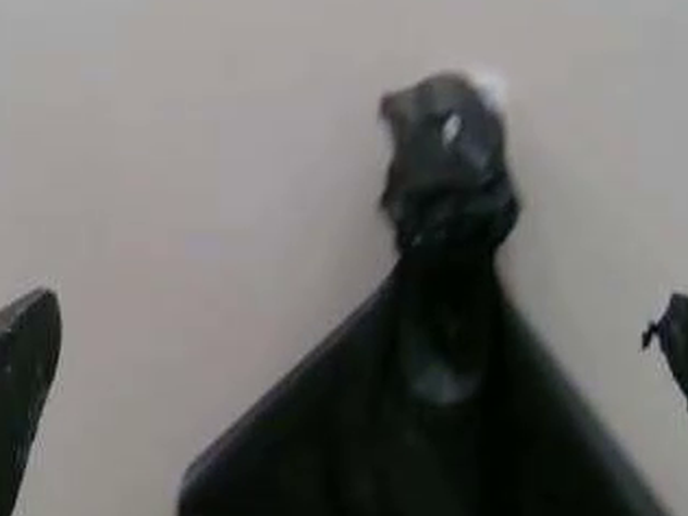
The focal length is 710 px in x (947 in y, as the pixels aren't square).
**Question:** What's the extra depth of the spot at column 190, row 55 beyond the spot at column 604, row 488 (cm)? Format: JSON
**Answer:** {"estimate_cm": 13.0}

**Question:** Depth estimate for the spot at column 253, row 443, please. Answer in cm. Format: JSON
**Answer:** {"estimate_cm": 41.3}

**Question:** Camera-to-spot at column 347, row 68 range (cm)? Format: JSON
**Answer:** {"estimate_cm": 46.3}

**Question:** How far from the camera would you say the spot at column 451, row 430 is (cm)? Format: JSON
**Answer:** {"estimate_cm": 42.0}

